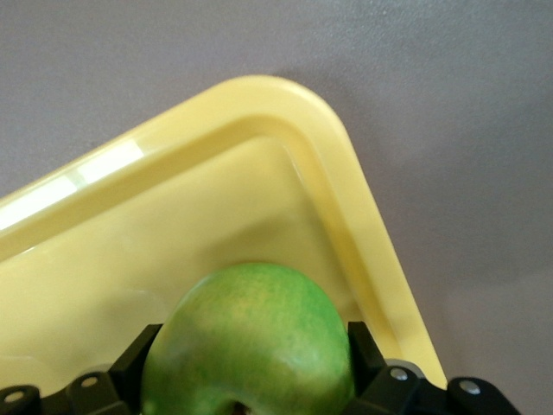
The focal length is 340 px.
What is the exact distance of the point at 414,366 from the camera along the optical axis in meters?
0.13

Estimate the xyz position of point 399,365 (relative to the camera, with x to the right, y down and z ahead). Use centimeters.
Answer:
(4.5, 5.8, 12.3)

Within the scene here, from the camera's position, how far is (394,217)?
165 mm

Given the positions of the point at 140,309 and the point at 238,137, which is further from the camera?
the point at 140,309

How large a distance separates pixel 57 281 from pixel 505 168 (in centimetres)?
23.1

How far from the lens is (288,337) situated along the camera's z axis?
110 millimetres

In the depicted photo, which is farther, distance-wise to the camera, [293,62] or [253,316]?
[293,62]

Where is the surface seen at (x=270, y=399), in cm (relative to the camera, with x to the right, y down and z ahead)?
(-0.3, 6.0, 10.5)

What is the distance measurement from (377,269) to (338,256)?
0.088 feet

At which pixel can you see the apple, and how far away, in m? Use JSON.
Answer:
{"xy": [251, 341], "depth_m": 0.108}

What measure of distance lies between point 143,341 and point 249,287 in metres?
0.05

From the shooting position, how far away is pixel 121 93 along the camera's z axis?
0.15 m

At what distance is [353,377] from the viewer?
122 mm

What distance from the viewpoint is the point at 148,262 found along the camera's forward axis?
170 mm

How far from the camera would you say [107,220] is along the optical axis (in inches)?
6.44

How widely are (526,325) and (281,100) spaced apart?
180 millimetres

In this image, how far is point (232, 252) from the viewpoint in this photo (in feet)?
0.54

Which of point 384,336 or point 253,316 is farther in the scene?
point 384,336
